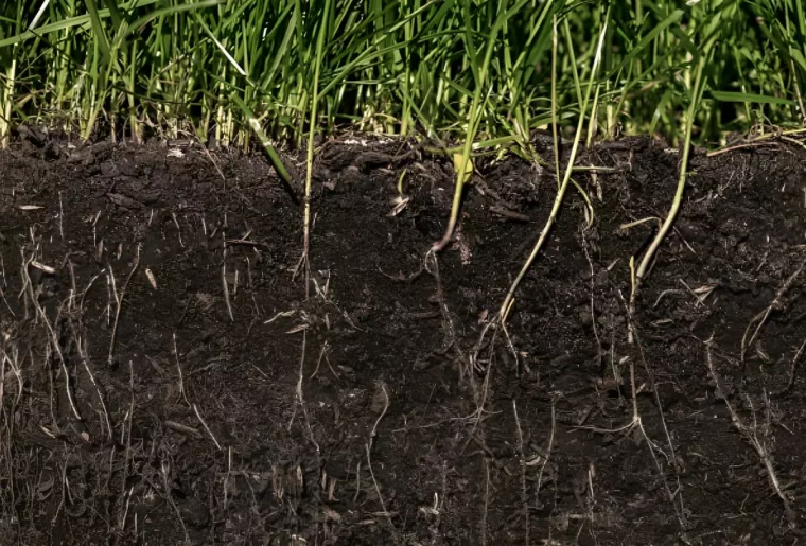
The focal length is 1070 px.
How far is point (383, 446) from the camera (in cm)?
33.5
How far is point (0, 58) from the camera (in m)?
0.358
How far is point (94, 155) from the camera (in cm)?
33.8
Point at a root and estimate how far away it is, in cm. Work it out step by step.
Pixel: (754, 435)
Opposite edges: (705, 341), (796, 522)
Size in the image = sqrt((796 - 705)**2 + (522 - 341)**2) = 203 px
Actual size ~ 6.2 cm
Distance = focal length * actual size / size in the image = 1070 * 6.2 / 203 = 32.7 cm
